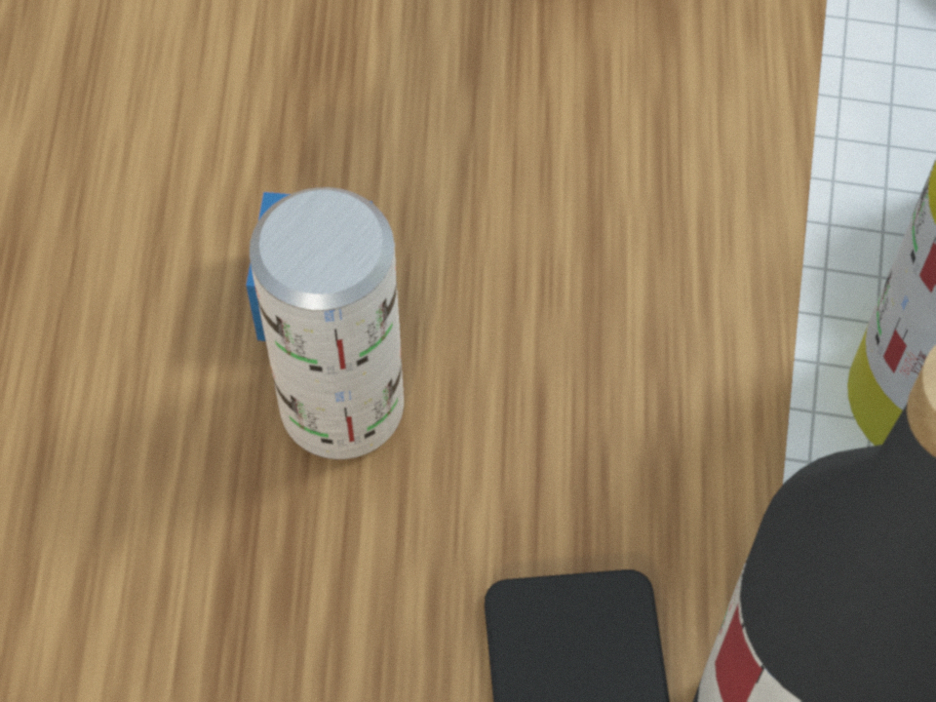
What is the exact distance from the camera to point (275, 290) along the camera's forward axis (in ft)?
2.077

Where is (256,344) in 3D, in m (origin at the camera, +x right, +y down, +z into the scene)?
(-0.093, -0.003, 0.772)

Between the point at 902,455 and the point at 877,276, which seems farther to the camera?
the point at 877,276

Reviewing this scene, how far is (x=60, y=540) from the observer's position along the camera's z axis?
2.386 ft

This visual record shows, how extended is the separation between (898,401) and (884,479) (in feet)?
0.843

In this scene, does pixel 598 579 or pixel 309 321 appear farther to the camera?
pixel 598 579

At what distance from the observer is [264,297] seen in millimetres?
643

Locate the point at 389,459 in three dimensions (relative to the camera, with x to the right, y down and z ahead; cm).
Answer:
(-3.3, 4.6, 74.6)

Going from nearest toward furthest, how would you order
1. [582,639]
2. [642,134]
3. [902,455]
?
[902,455] < [582,639] < [642,134]

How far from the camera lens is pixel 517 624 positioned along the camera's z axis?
2.303ft

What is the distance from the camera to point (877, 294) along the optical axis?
2.578 ft

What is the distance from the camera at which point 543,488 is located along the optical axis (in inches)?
29.12

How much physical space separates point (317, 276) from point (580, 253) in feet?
0.639

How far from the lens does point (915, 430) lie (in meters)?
0.435

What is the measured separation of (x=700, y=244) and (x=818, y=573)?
0.321 metres

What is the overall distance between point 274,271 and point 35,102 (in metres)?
0.259

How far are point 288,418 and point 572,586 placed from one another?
13.7 centimetres

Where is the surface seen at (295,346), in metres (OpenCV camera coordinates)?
(-0.065, -0.002, 0.659)

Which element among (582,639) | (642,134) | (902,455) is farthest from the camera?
(642,134)

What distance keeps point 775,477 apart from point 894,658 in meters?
0.246

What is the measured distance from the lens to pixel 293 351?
664 millimetres

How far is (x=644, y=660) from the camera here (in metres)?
0.695
